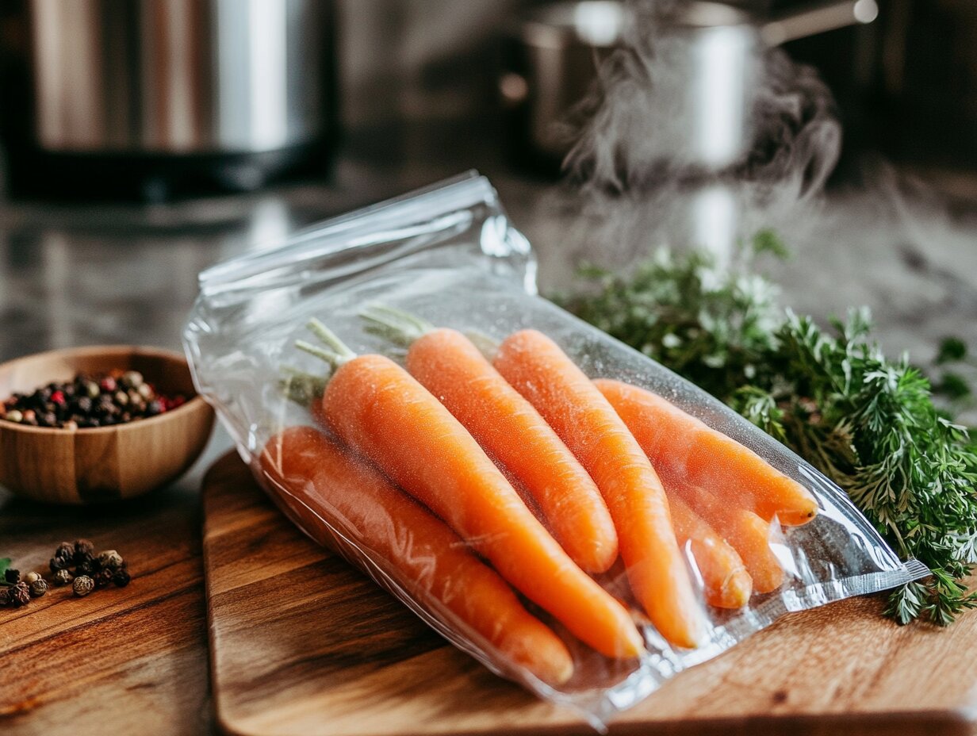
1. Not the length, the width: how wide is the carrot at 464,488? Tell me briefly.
Edge to edge, the carrot at 464,488 spans 2.5 cm.
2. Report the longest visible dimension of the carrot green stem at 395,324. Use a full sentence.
Measured end to end, the carrot green stem at 395,324 is approximately 2.9 cm.
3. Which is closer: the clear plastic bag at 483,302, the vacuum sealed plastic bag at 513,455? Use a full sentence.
Of the two, the clear plastic bag at 483,302 and the vacuum sealed plastic bag at 513,455, the one nearest the camera is the vacuum sealed plastic bag.
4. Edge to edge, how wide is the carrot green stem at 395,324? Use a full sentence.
In reality, the carrot green stem at 395,324 is 1.2 cm wide.
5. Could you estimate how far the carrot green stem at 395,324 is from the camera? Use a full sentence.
The distance between the lens and the carrot green stem at 395,324 is 62.5 cm.
